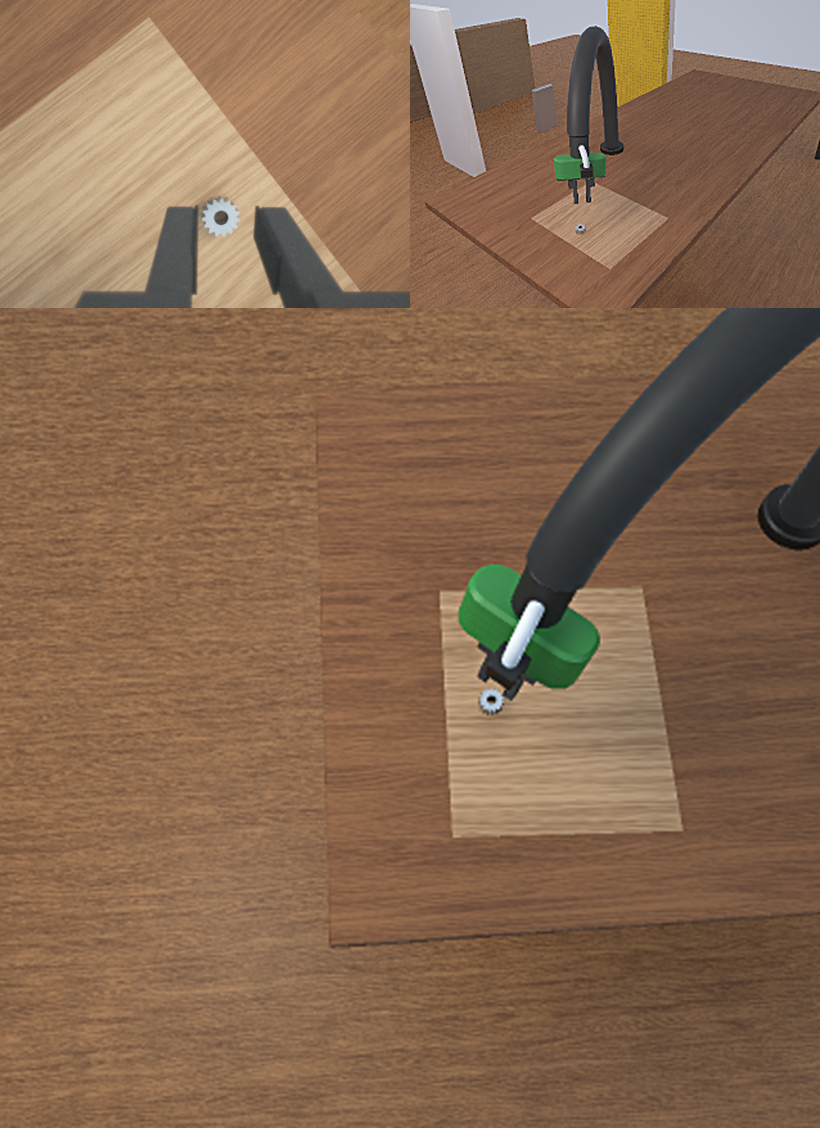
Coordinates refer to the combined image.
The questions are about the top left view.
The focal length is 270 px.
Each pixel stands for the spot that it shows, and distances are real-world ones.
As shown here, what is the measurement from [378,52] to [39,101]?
0.895ft

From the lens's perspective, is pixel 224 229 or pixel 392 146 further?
pixel 392 146

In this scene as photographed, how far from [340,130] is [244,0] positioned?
0.130 metres

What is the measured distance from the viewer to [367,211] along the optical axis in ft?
0.725

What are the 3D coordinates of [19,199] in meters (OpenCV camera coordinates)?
(-0.143, 0.035, 0.205)

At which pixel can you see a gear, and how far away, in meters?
[223,222], 0.204 meters

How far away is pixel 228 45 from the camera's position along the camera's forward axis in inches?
8.27

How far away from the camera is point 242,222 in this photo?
0.215 m

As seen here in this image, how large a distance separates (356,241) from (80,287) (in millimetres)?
227

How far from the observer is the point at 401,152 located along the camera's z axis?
22.1cm

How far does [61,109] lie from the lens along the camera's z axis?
20.4cm

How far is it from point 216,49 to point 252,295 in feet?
0.658

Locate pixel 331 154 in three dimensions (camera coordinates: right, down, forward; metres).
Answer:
(0.104, 0.000, 0.218)

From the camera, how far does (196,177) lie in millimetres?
212

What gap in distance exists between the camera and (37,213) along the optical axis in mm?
206

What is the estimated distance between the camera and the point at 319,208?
219 millimetres
